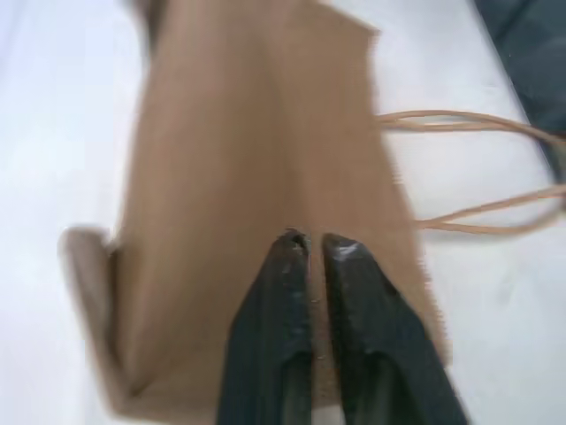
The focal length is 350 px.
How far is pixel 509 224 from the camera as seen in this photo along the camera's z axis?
183mm

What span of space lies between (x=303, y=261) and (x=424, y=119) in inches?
6.73

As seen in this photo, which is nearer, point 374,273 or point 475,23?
point 374,273

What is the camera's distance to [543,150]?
196 mm

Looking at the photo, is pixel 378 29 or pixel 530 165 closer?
pixel 530 165

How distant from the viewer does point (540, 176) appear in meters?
0.190

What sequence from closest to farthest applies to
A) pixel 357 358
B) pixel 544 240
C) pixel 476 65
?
pixel 357 358 < pixel 544 240 < pixel 476 65

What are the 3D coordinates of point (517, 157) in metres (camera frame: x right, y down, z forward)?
(0.132, -0.033, 0.196)

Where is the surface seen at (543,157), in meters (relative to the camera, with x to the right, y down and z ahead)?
(0.146, -0.032, 0.194)

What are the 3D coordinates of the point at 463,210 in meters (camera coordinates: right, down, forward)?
(0.097, -0.002, 0.187)

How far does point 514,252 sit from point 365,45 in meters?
0.155

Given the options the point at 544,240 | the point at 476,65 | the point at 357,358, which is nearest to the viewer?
the point at 357,358

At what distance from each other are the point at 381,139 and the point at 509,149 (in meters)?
0.074

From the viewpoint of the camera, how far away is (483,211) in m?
0.186

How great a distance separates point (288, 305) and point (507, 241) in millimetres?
161

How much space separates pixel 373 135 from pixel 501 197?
7.7 centimetres

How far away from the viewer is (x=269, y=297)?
6.9 cm

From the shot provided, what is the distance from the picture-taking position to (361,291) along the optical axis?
0.223ft

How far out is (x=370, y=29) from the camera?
24.1cm

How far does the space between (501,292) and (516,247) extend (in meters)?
0.026

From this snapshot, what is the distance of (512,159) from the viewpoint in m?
0.196

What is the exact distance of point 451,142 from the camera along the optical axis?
20.4cm
